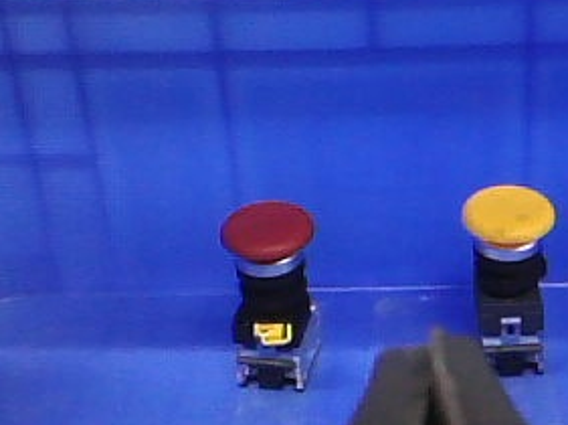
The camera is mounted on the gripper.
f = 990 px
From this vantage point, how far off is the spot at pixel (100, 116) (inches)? 18.7
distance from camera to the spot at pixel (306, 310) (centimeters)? 43.8
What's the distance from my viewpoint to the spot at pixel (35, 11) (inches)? 17.9
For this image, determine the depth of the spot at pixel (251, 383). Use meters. 0.454
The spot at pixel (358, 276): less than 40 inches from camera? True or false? true
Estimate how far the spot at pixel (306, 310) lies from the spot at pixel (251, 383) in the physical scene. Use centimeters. 4.3
